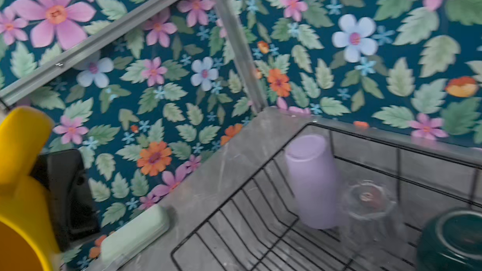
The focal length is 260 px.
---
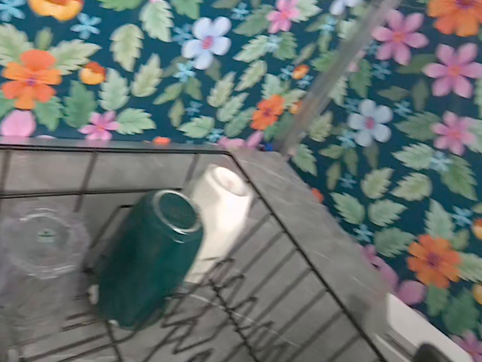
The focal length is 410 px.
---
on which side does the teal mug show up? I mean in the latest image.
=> left
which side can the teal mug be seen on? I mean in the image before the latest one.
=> right
